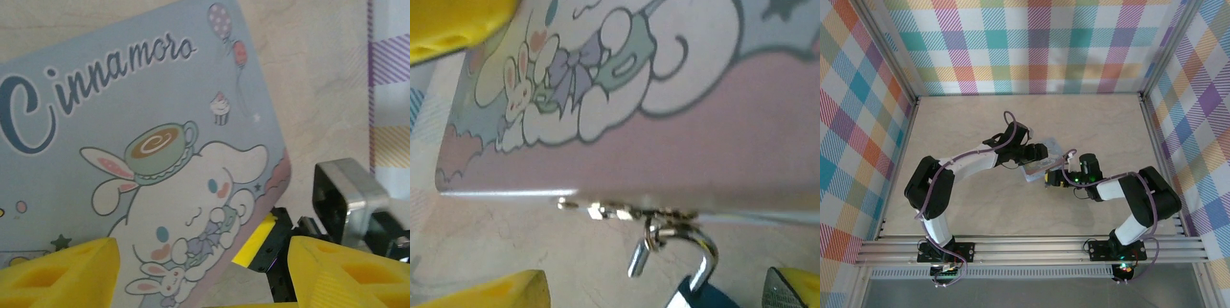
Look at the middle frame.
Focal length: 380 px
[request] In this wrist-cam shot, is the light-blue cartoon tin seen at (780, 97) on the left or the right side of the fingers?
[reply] Right!
